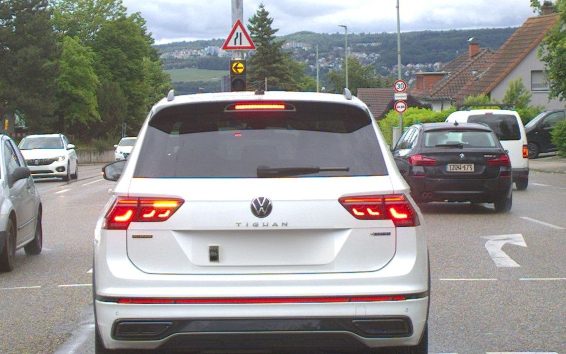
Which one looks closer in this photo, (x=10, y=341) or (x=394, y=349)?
(x=394, y=349)

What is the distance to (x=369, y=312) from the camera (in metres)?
8.64

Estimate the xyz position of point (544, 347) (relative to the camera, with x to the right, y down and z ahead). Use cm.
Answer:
(172, 112, 1133)

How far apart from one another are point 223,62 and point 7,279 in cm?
2376

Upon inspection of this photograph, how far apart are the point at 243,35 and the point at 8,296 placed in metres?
25.7

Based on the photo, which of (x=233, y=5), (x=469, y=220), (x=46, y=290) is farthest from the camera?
(x=233, y=5)

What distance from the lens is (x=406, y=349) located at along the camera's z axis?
858cm

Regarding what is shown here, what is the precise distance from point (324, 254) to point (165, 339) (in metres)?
0.91

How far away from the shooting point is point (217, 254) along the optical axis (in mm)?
8640

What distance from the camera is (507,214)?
89.5 ft

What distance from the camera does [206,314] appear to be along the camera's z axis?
8577mm

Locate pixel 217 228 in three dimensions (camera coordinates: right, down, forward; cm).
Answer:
(-33, 26, 859)

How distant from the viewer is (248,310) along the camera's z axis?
8.54 m

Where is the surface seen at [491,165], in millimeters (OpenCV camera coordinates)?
(3251, -177, 26715)

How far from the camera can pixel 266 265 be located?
8617mm

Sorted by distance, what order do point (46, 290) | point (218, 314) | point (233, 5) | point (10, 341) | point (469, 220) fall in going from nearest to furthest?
point (218, 314)
point (10, 341)
point (46, 290)
point (469, 220)
point (233, 5)

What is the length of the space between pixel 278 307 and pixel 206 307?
358 mm

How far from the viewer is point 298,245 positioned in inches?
340

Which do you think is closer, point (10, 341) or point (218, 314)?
point (218, 314)

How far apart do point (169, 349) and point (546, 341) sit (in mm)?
4018

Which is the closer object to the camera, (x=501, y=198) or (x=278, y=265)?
(x=278, y=265)

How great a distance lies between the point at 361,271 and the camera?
28.4ft

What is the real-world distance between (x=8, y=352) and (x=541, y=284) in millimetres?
6106
